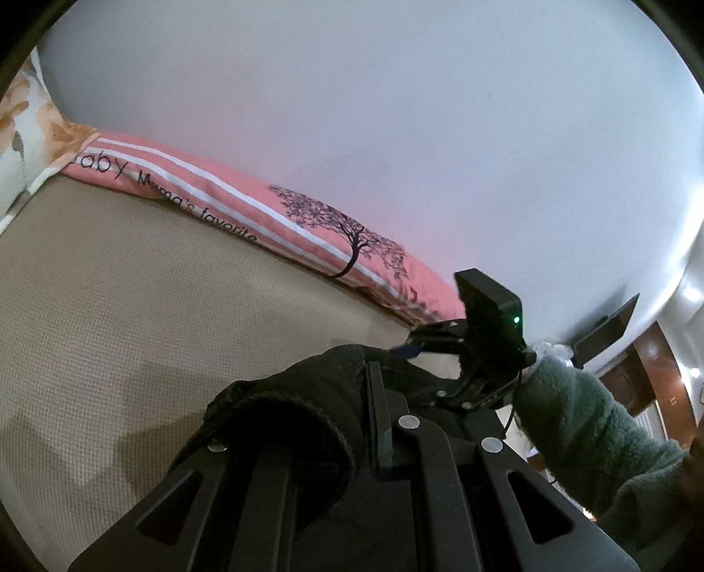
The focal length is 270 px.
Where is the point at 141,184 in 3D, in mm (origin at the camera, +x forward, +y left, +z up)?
(198, 217, 117)

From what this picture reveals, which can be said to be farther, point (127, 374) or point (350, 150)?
point (350, 150)

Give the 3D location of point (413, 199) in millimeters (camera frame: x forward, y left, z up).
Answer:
(507, -124, 195)

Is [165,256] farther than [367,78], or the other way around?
[367,78]

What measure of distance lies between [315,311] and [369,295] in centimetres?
12.6

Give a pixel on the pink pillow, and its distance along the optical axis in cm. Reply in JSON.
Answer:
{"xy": [245, 206], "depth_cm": 26.8}

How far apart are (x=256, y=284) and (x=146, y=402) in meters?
0.173

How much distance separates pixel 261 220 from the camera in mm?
282

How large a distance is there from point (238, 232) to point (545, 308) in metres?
1.140

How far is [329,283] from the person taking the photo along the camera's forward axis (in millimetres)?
388

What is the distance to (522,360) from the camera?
237mm

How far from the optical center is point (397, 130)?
0.397m

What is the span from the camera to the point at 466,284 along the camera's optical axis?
274 mm

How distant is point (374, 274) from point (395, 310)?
4.32 inches

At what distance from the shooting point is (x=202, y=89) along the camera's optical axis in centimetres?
28.2

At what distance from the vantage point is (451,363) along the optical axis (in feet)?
1.872

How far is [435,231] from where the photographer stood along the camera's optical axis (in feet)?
1.881

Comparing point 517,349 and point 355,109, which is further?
point 355,109
